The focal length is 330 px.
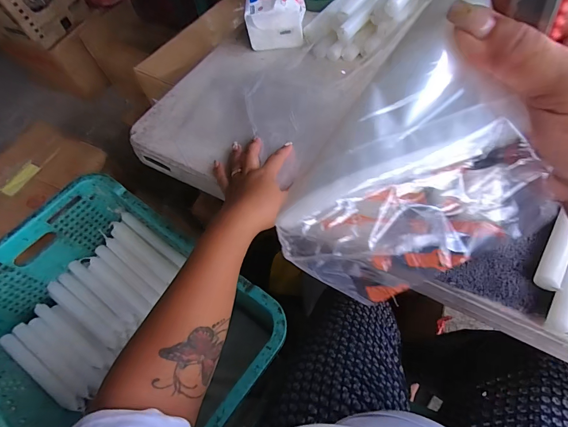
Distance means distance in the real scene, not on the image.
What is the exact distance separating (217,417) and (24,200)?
1009mm

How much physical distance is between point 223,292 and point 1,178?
1.145 metres

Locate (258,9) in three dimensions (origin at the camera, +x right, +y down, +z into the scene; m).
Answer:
(-0.038, -0.329, 0.549)

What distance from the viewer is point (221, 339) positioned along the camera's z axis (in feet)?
1.143

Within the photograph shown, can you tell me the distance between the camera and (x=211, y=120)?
512 mm

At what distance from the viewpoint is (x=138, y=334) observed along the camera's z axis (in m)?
0.330

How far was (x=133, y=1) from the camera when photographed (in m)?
1.656

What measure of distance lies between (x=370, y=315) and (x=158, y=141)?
42.5 cm

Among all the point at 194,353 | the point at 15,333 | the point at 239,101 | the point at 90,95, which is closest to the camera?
the point at 194,353

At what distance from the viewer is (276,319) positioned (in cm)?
49.0

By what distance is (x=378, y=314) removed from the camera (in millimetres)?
536

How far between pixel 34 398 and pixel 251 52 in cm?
66.9

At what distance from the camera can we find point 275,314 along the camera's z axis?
494 millimetres

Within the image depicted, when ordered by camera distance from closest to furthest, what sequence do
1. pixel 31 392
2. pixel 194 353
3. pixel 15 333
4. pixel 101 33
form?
pixel 194 353
pixel 31 392
pixel 15 333
pixel 101 33

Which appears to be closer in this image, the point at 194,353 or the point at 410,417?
the point at 194,353

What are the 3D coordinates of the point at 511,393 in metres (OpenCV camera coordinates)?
(0.308, 0.243, 0.415)

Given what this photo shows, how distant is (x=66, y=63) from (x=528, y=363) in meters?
1.982

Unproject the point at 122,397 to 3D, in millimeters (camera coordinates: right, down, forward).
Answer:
(-136, 158, 297)

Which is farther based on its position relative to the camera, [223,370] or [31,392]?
[223,370]

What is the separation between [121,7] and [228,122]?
59.38 inches

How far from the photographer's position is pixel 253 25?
553 millimetres

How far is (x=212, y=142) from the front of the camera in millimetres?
492

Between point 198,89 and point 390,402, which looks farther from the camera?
point 198,89
